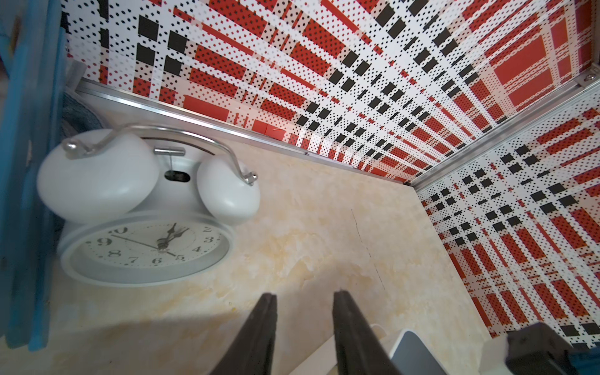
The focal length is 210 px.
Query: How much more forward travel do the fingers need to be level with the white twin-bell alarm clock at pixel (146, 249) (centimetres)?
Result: 5.9 cm
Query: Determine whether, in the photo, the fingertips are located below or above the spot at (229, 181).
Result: below
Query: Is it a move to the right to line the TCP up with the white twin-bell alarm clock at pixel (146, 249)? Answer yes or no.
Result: no
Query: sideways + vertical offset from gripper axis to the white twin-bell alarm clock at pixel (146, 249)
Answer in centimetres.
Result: 11.9 cm to the left / 2.4 cm down
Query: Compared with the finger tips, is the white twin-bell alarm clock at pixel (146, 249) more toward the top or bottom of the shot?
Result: top
